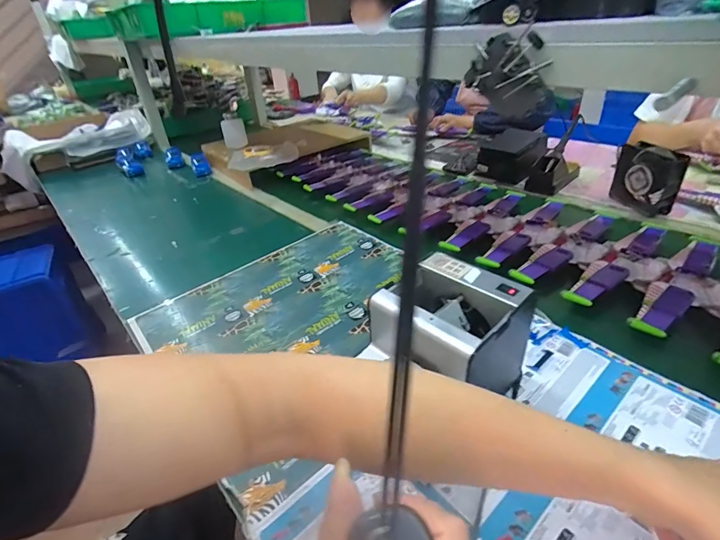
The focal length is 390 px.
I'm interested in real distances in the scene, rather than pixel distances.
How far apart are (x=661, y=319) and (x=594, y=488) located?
376 millimetres

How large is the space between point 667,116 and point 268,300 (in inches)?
45.62

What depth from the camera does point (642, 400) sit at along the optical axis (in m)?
0.440

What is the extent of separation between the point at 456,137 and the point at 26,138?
182.6cm

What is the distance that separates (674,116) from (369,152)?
838 millimetres

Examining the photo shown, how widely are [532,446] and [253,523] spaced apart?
11.01 inches

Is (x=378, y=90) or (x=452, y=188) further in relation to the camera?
(x=378, y=90)

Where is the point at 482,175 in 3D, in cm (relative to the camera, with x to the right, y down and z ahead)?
(31.8, -24.5, 100.6)

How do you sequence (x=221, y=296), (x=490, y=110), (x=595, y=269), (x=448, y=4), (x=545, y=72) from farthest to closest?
(x=490, y=110) > (x=221, y=296) > (x=595, y=269) > (x=448, y=4) > (x=545, y=72)

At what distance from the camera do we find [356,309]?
62.2 cm

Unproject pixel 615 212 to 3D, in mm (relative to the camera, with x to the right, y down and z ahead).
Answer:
(533, -120, 806)

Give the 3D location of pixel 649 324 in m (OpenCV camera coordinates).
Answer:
(0.377, 0.072, 0.504)

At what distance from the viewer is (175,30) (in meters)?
1.131

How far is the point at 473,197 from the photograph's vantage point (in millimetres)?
865

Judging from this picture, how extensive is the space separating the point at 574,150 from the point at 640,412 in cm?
94.6

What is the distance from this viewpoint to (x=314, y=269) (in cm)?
72.9

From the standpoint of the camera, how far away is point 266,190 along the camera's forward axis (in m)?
1.118

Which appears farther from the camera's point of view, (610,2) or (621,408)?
(621,408)

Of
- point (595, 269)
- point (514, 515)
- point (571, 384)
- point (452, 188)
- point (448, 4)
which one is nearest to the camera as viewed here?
point (514, 515)

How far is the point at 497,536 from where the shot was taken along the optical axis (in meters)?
0.343

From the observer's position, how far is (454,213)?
825mm

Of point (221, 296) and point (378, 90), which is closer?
point (221, 296)

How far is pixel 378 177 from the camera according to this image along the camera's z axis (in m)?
1.041
